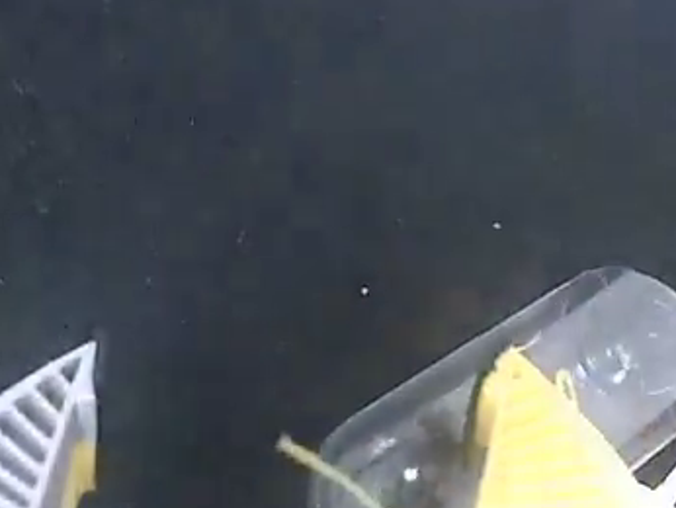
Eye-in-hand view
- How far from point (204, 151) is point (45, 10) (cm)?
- 5.4cm
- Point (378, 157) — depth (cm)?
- 23.8cm
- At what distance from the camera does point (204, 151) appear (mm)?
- 217mm
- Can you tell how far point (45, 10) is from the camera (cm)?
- 21.5cm
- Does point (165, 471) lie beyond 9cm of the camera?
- yes
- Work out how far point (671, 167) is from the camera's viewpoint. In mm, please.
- 278mm
